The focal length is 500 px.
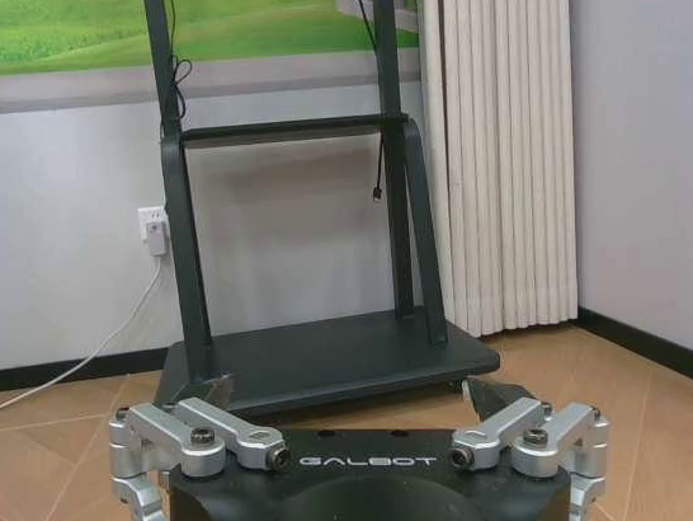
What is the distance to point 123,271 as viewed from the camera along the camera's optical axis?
1263 millimetres

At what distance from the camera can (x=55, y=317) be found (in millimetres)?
1248

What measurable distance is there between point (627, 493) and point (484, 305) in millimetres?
618

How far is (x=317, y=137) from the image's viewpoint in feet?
4.044

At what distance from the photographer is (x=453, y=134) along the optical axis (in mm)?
1224

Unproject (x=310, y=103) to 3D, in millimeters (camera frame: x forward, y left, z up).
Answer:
(1287, 94, 404)

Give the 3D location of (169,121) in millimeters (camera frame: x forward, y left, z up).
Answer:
(1094, 395, 309)

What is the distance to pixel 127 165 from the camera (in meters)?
1.223

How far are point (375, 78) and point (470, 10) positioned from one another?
27.3 cm

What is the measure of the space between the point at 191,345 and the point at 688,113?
3.576 ft

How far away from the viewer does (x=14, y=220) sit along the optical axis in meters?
1.192

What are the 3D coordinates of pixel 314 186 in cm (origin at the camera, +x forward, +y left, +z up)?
(132.4, 8.7, 19.7)

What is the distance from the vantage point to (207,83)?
4.035 ft

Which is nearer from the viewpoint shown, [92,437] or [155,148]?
[92,437]

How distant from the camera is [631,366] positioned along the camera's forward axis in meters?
1.132

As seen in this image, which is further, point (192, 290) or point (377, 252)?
point (377, 252)

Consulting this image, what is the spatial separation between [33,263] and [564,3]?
145.6 cm

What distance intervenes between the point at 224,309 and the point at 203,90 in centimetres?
56.5

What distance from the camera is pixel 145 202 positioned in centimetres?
124.6

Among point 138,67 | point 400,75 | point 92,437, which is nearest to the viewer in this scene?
point 92,437

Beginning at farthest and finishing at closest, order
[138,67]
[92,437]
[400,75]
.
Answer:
[400,75] → [138,67] → [92,437]

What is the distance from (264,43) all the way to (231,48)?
8.3 centimetres
